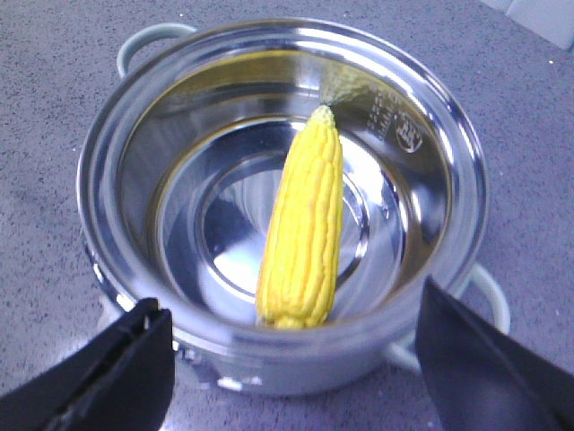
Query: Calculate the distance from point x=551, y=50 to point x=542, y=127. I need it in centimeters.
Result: 11.5cm
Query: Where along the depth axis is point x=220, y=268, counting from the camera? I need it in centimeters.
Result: 33.4cm
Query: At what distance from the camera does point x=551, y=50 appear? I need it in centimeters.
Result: 50.0cm
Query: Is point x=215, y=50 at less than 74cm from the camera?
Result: Yep
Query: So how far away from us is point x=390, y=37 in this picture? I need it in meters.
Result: 0.501m
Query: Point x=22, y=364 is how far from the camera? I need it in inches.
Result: 12.9in
